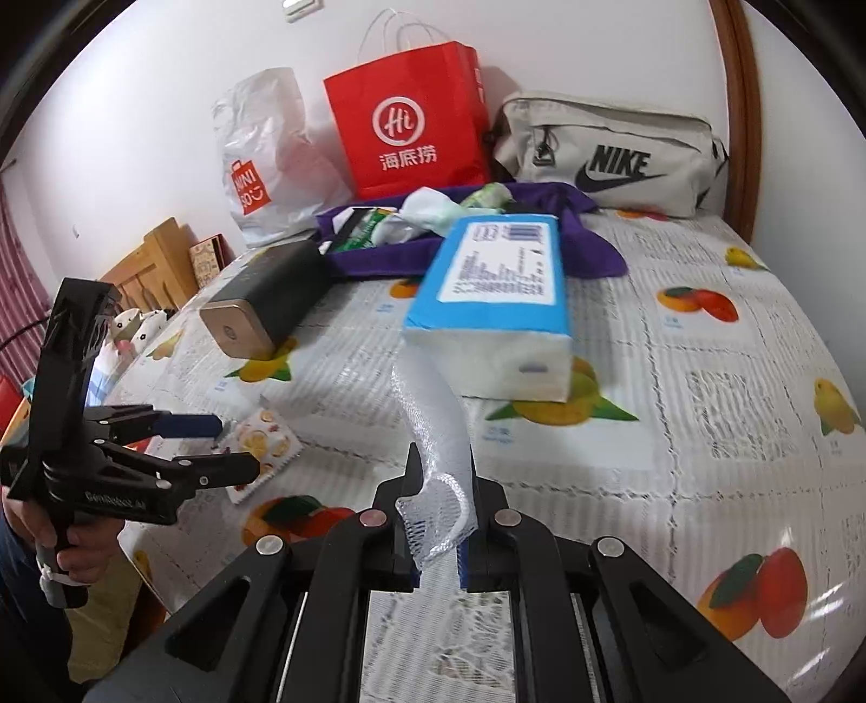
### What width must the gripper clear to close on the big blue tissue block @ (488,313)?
About 85 mm, judging by the image.

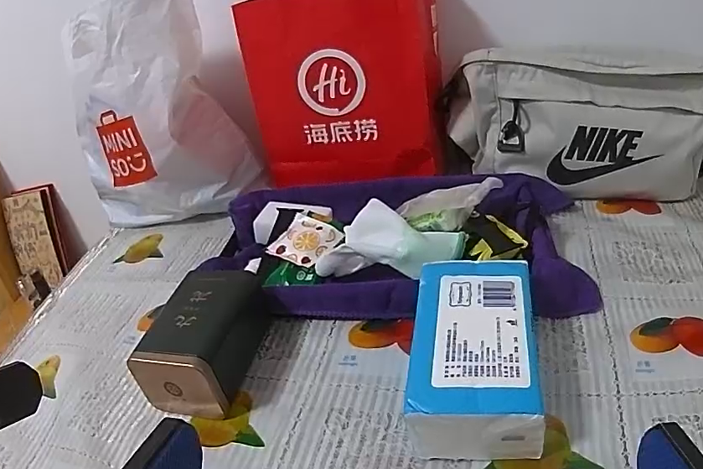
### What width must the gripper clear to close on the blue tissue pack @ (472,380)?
About 87 mm, judging by the image.

